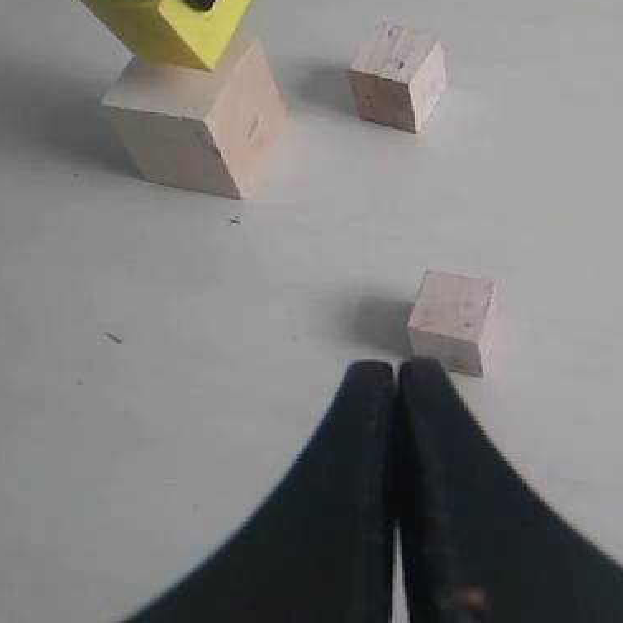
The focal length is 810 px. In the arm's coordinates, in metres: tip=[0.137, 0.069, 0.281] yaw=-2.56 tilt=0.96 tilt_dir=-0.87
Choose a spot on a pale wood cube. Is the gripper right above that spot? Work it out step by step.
Pale wood cube: at (199, 131)
Spot straight below the gripper: below the picture
Gap right in the picture ≈ -0.159 m
Gap up in the picture ≈ 0.278 m
Picture right, in the arm's axes = (cos(yaw), sin(yaw)) = (cos(-2.56), sin(-2.56)) = (-0.836, -0.549)
Picture up, in the arm's axes = (-sin(yaw), cos(yaw)) = (0.549, -0.836)
Move = gap right * picture right + gap up * picture up = -0.159 * (-0.836, -0.549) + 0.278 * (0.549, -0.836) = (0.286, -0.145) m
New position = tip + move = (0.137, 0.069) + (0.286, -0.145) = (0.423, -0.076) m
Distance to move = sqrt(0.286^2 + (-0.145)^2) = 0.321 m
Lined up (within 0.02 m)? 0.321 >= 0.02, so no
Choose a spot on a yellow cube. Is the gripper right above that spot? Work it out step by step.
Yellow cube: at (162, 28)
Spot straight below the gripper: below the picture
Gap right in the picture ≈ -0.157 m
Gap up in the picture ≈ 0.293 m
Picture right, in the arm's axes = (cos(yaw), sin(yaw)) = (cos(-2.56), sin(-2.56)) = (-0.836, -0.549)
Picture up, in the arm's axes = (-sin(yaw), cos(yaw)) = (0.549, -0.836)
Move = gap right * picture right + gap up * picture up = -0.157 * (-0.836, -0.549) + 0.293 * (0.549, -0.836) = (0.292, -0.159) m
New position = tip + move = (0.137, 0.069) + (0.292, -0.159) = (0.429, -0.090) m
Distance to move = sqrt(0.292^2 + (-0.159)^2) = 0.332 m
Lined up (within 0.02 m)? 0.332 >= 0.02, so no
